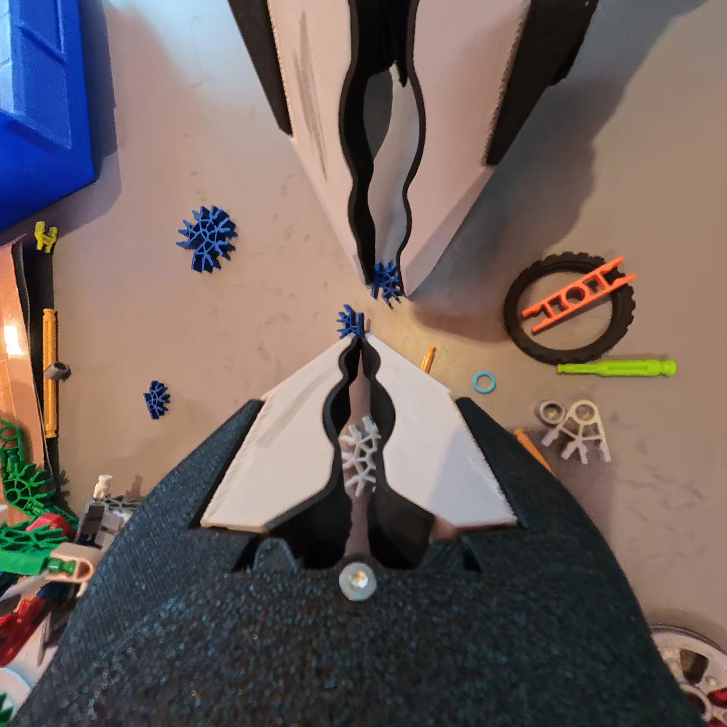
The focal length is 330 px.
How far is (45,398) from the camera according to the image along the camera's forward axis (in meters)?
0.211

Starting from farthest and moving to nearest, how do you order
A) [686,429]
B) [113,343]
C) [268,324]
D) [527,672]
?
[113,343]
[268,324]
[686,429]
[527,672]

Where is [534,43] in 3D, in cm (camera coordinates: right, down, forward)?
(3.8, -7.0, 7.4)

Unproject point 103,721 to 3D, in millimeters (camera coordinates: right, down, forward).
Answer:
(-31, 43, 37)

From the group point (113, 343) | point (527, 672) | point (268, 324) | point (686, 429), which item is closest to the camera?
point (527, 672)

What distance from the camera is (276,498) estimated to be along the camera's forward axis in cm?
6.7

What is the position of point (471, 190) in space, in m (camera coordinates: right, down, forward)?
(0.033, -0.052, 0.101)

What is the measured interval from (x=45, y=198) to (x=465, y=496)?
326mm

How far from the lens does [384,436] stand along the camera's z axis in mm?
139

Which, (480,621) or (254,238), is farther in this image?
(254,238)

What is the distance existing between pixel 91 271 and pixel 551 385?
0.927 ft

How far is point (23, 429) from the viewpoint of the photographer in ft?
0.672

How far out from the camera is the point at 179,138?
0.695 feet

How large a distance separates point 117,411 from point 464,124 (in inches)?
9.05

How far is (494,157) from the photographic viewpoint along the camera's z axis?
0.301 feet

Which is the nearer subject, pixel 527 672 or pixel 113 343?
pixel 527 672

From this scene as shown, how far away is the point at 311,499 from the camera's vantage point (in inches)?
2.62

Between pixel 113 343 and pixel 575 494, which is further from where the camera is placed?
pixel 113 343

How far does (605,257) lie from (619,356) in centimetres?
4.1

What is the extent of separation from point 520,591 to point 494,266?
12.7cm

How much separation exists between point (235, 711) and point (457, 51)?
12.9cm

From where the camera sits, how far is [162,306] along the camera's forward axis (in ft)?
0.654

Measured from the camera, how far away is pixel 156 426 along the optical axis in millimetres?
190
